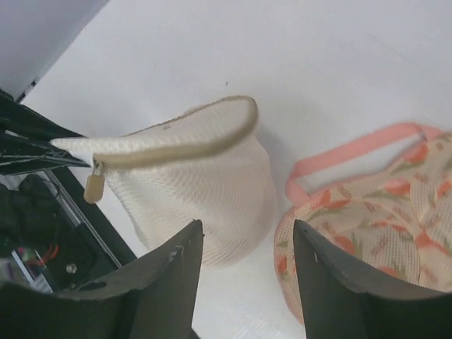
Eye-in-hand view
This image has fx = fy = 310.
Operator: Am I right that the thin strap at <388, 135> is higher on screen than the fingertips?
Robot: yes
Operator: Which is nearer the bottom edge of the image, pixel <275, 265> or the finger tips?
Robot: pixel <275, 265>
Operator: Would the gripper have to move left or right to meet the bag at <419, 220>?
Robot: right
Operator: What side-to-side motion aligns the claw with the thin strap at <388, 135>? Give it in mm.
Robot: 172 mm to the right
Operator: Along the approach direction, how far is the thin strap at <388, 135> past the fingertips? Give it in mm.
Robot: 209 mm
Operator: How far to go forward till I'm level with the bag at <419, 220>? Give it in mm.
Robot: 98 mm
